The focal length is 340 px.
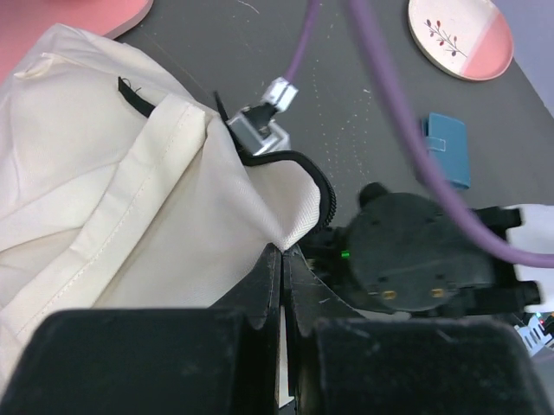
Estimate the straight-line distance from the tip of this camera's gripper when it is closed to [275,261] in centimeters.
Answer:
3.1

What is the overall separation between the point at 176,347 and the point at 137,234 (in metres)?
0.229

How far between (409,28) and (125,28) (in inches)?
17.63

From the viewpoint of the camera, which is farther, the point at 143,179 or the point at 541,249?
the point at 143,179

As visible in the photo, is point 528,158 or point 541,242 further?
point 528,158

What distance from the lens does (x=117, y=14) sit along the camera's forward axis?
0.417 meters

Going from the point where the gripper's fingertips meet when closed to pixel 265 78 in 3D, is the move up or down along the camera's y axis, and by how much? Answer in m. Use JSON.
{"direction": "up", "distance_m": 0.203}

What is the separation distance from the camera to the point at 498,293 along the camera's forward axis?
201mm

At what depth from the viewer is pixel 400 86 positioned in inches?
20.96

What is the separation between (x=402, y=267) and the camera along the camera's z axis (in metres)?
0.176

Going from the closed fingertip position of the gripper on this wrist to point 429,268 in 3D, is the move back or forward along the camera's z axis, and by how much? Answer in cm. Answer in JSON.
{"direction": "forward", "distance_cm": 2.4}

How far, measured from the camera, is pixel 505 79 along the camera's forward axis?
596 mm

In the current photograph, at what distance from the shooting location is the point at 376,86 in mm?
521

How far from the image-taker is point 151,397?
0.096ft

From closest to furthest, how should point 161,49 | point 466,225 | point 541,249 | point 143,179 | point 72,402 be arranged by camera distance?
1. point 72,402
2. point 466,225
3. point 541,249
4. point 143,179
5. point 161,49

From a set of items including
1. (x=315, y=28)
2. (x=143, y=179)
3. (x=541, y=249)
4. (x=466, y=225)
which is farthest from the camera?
(x=315, y=28)

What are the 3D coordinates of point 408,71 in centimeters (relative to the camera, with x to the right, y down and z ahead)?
(20.5, -22.2, 54.5)

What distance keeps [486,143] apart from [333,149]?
0.270 metres

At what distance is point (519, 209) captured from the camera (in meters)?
0.206

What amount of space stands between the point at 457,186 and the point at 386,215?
14.49 inches

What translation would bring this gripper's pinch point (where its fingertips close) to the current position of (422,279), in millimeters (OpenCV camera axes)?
(72, 18, 24)

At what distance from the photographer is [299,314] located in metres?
0.074

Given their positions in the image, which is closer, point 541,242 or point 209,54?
point 541,242

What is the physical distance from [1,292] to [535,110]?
79.0 cm

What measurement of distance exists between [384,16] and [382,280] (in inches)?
21.44

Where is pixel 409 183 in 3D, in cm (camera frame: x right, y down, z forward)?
(18.4, -3.5, 48.8)

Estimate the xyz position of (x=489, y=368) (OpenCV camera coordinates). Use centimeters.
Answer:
(1.9, 1.5, 3.0)
